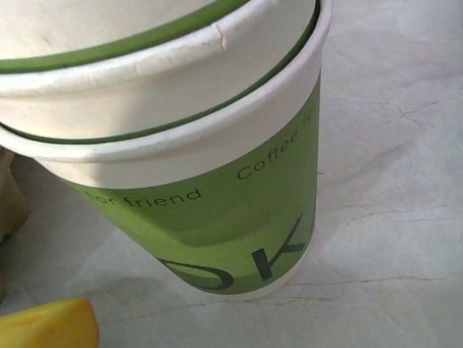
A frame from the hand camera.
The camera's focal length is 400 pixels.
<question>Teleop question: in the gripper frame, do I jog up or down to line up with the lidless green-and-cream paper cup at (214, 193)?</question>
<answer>up</answer>
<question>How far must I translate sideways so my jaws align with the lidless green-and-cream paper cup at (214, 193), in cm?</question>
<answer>left 1.8 cm</answer>
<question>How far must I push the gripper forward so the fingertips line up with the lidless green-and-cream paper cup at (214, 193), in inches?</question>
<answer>0.4 in</answer>
